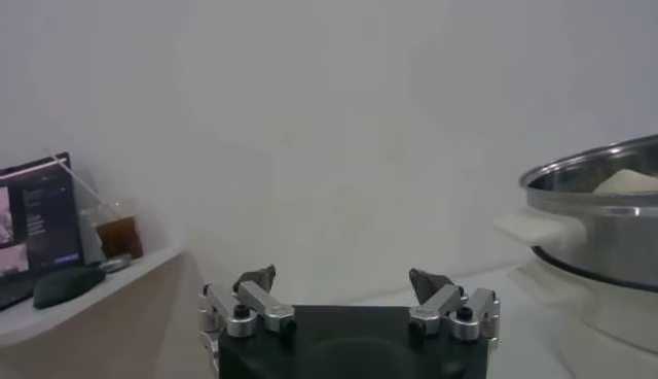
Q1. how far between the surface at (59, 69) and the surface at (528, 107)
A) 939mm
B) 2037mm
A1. A

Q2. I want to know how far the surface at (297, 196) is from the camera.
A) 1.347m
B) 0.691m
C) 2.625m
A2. B

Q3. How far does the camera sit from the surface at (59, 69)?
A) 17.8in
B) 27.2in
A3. B

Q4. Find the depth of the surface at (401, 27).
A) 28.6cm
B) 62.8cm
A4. B

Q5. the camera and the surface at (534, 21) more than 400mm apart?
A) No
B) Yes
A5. B

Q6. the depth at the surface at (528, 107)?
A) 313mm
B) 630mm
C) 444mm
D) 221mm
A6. B

